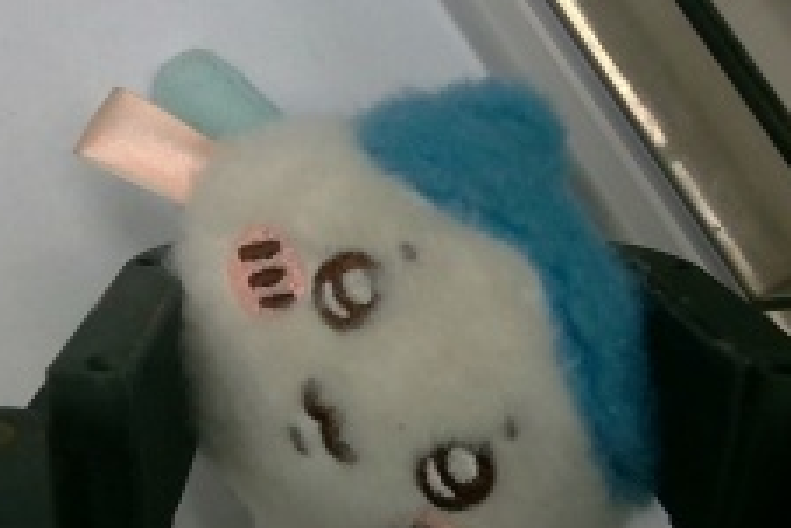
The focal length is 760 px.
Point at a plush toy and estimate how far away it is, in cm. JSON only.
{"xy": [418, 375], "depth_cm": 6.4}
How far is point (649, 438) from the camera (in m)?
0.071
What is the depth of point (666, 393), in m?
0.074
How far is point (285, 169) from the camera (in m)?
0.073
